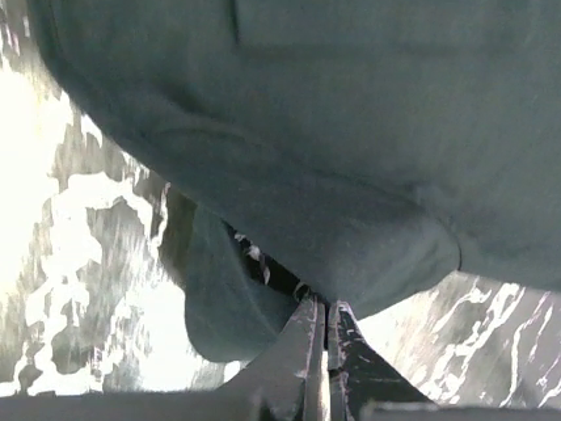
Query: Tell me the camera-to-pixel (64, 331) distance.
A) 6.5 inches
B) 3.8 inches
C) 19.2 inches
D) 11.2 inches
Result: D) 11.2 inches
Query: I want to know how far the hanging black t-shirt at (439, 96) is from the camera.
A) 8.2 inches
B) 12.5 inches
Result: B) 12.5 inches
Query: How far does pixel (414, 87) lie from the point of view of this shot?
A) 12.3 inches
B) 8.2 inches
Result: A) 12.3 inches
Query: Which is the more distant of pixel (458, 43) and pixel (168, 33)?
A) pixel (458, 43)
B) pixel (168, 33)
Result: A) pixel (458, 43)
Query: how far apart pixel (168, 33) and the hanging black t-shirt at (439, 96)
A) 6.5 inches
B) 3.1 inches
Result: A) 6.5 inches
